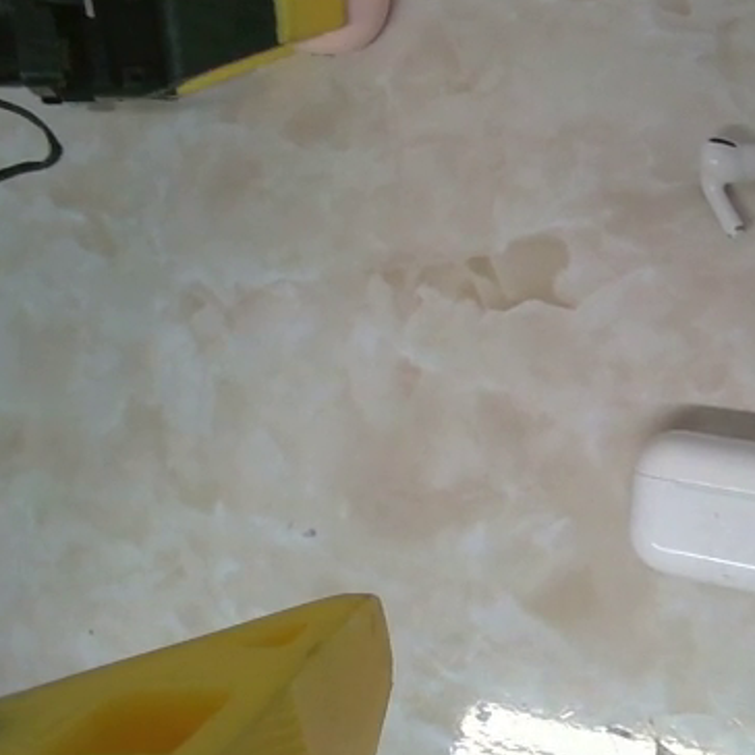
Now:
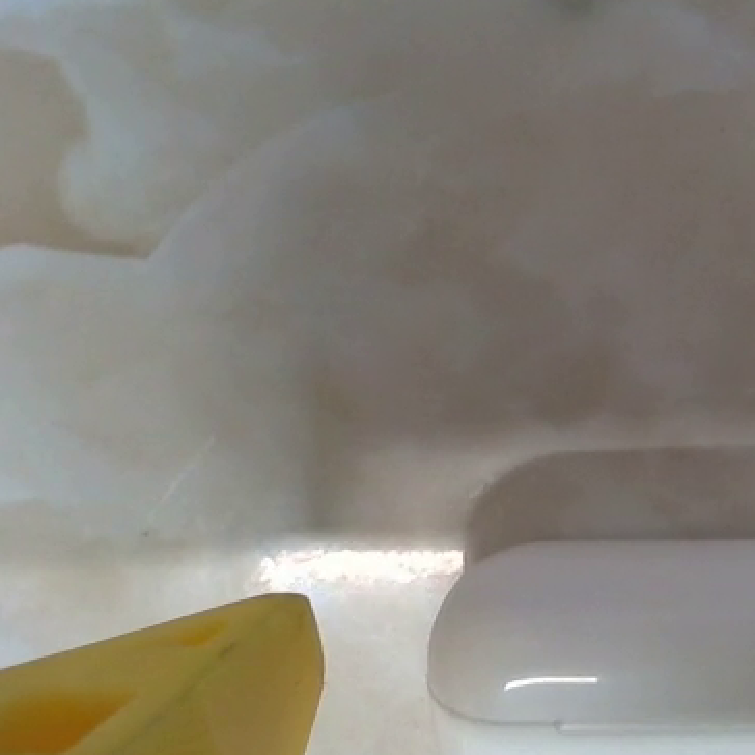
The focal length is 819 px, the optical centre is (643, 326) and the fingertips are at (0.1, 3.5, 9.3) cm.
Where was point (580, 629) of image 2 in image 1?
[691, 450]
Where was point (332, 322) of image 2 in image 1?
[631, 341]
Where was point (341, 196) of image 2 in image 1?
[644, 296]
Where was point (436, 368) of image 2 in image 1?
[663, 363]
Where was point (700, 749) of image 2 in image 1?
[728, 501]
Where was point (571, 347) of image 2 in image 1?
[714, 362]
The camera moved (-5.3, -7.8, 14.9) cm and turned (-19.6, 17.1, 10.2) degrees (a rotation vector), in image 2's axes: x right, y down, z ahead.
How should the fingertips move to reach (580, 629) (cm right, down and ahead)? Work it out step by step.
In image 1: (691, 450)
Lens distortion: small
Without the rotation = (691, 450) rotated by (19.6, -17.1, -10.2) degrees = (437, 178)
Disparity in y = 178 − 629 = -451 px
Pixels from centre = 178 − 326 = -148 px
Depth = (focal length × move down − pixels from centre × move ahead) ÷ disparity = (819 × (-7.8) − (-148) × 14.9) ÷ (-451) = (-6388.2 − (-2205.2)) ÷ (-451) = -4183 ÷ (-451) = 9.3 cm
Right of the camera = (x − centre x) × depth ÷ focal length = (580 − 643) × 9.3 ÷ 819 = -0.7 cm
Down from the camera = (y − centre y) × depth ÷ focal length = (629 − 326) × 9.3 ÷ 819 = 3.4 cm
Offset = (right, down, depth) − fingertips = (-0.7, 3.4, 9.3) − (0.1, 3.5, 9.3) = (-0.8, -0.1, 0.0) cm
If I closed now, would that point be between the fingertips? yes
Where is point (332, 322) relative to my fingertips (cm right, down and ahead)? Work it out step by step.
In image 1: (631, 341)
Lens distortion: small
Without the rotation = (631, 341) rotated by (19.6, -17.1, -10.2) degrees = (345, 69)
Disparity in y = 69 − 322 = -253 px
Pixels from centre = 69 − 326 = -257 px
Depth = (focal length × move down − pixels from centre × move ahead) ÷ disparity = (819 × (-7.8) − (-257) × 14.9) ÷ (-253) = (-6388.2 − (-3829.3)) ÷ (-253) = -2558.9 ÷ (-253) = 10.1 cm
Right of the camera = (x − centre x) × depth ÷ focal length = (332 − 643) × 10.1 ÷ 819 = -3.8 cm
Down from the camera = (y − centre y) × depth ÷ focal length = (322 − 326) × 10.1 ÷ 819 = 0.0 cm
Offset = (right, down, depth) − fingertips = (-3.8, 0.0, 10.1) − (0.1, 3.5, 9.3) = (-3.9, -3.5, 0.8) cm
If I closed now, would that point be between the fingertips? no
